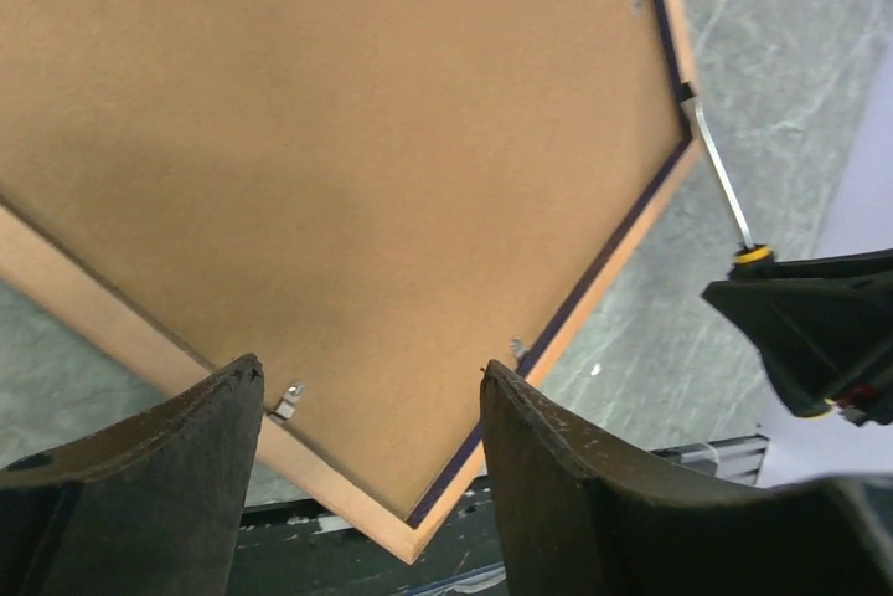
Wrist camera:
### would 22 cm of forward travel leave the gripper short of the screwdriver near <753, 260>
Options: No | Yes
No

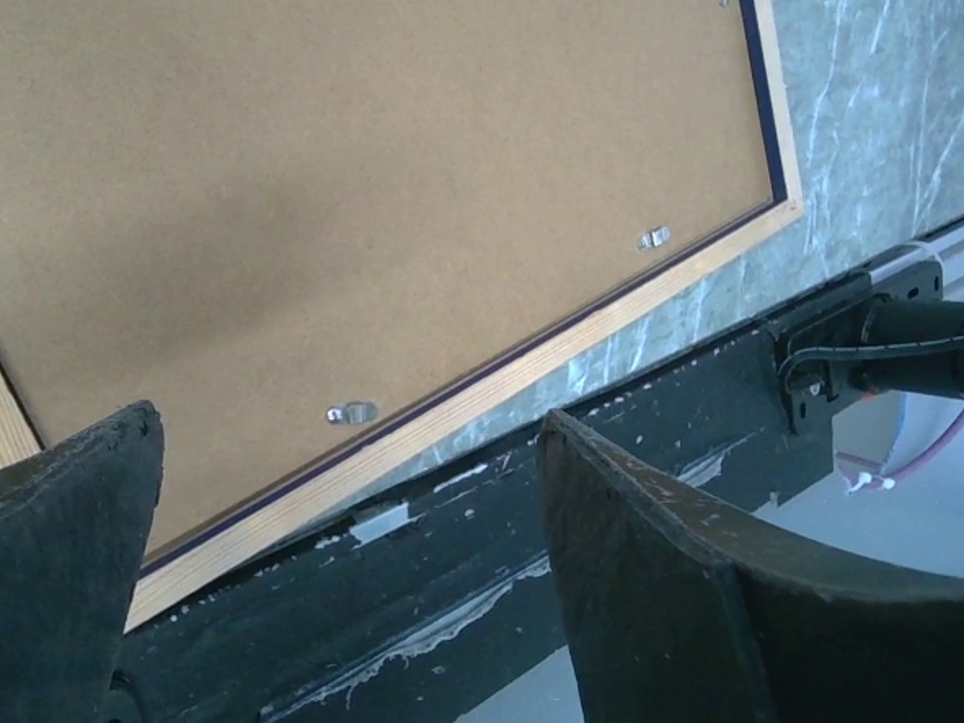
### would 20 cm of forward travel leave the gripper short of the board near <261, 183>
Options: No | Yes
No

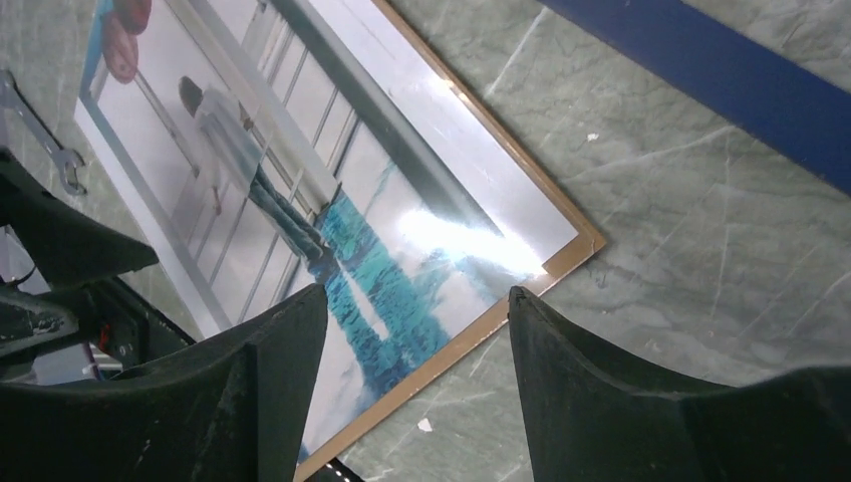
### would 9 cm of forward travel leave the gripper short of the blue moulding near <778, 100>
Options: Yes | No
No

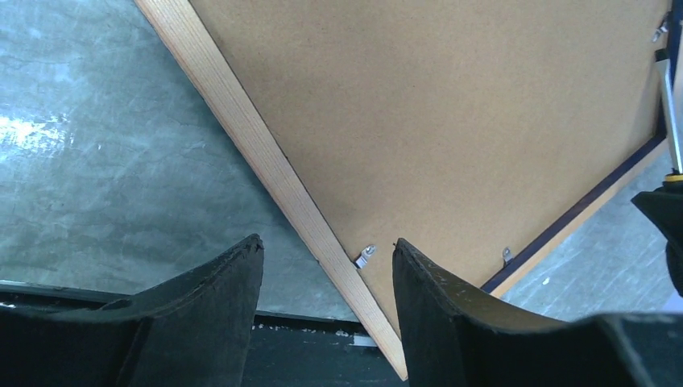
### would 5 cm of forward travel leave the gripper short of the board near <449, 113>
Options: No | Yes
Yes

